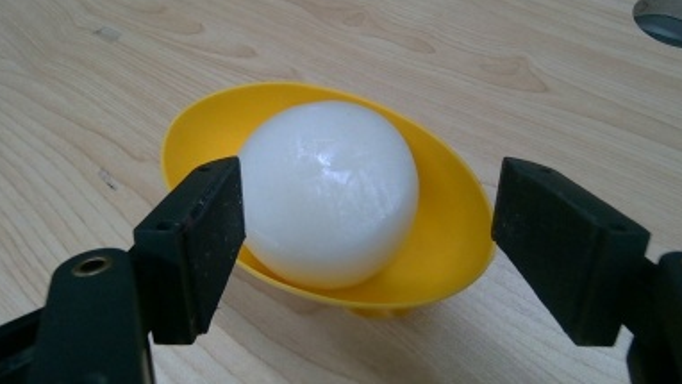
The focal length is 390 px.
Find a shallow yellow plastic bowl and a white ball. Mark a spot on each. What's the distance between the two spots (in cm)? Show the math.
Shallow yellow plastic bowl: at (443, 258), depth ≈ 13.2 cm
White ball: at (331, 181), depth ≈ 12.4 cm
Gap in the image plane ≈ 4.6 cm
Depth gap = 13.2 - 12.4 = 0.8 cm
Straight-line distance = √(gap in the image plane² + depth gap²) = √(4.6² + 0.8²) = 4.7 cm
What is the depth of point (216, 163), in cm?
9.3
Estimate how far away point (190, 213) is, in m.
0.07
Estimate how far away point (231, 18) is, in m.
0.27
